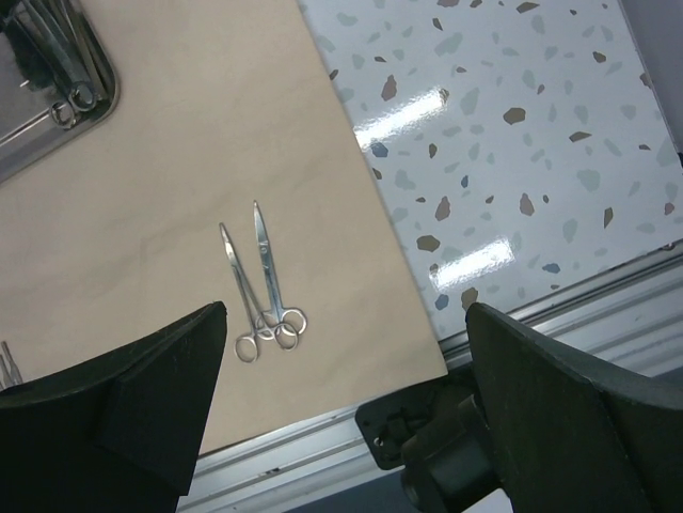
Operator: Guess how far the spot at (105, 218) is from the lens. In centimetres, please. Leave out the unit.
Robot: 41.9
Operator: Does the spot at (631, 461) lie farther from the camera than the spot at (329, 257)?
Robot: No.
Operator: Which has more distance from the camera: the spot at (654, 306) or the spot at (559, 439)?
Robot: spot at (654, 306)
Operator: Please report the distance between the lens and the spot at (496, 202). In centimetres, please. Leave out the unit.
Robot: 38.1
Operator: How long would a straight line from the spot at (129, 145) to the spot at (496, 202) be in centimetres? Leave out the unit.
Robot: 35.4
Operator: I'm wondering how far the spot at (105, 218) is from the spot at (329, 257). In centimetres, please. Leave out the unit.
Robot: 23.1
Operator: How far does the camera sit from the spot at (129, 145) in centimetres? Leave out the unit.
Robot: 40.6
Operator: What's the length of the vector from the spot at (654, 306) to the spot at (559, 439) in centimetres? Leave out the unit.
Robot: 37.7
